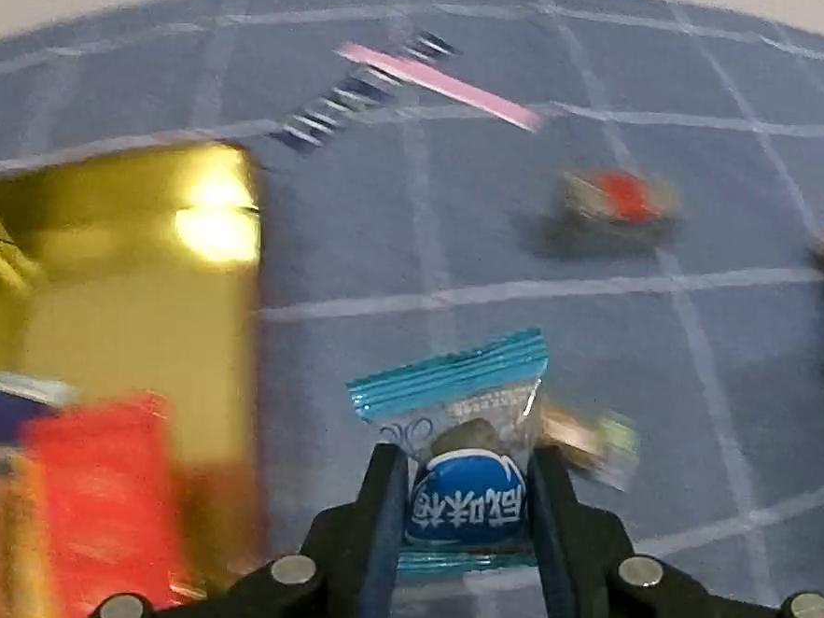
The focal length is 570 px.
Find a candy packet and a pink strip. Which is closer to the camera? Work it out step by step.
Candy packet: pixel (462, 414), depth ~ 11.8 cm
Pink strip: pixel (394, 65), depth ~ 34.4 cm
Compare the depths: 11.8 < 34.4
Closer to the camera: candy packet
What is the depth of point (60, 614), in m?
0.122
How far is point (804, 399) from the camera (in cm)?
25.7
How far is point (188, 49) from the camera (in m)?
0.337
